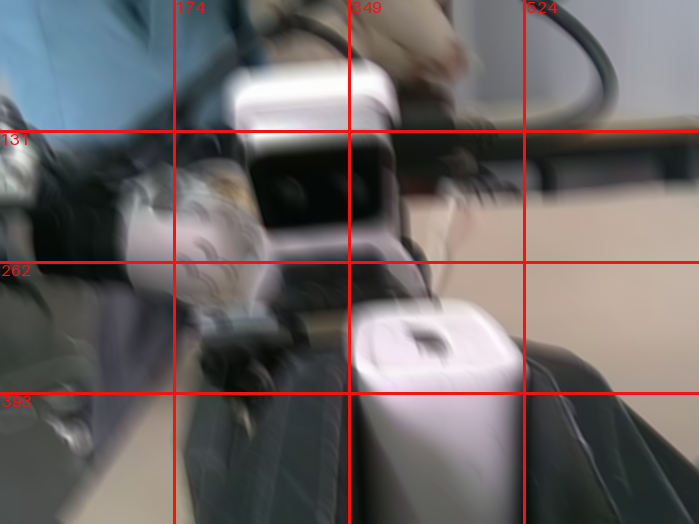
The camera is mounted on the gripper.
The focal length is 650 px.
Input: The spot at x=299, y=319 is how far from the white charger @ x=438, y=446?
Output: approx. 10.1 cm
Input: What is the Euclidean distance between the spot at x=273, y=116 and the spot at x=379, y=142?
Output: approx. 2.9 cm
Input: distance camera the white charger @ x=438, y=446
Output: approx. 7.6 cm
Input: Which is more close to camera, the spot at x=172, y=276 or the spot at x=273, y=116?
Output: the spot at x=273, y=116
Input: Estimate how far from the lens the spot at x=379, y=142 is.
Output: approx. 16.8 cm
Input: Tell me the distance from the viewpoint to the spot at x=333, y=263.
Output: approx. 19.5 cm
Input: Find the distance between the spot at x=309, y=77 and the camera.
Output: approx. 17.2 cm
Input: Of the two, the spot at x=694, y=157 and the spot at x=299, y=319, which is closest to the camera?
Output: the spot at x=299, y=319
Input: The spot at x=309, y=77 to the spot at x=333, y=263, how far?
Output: approx. 5.6 cm
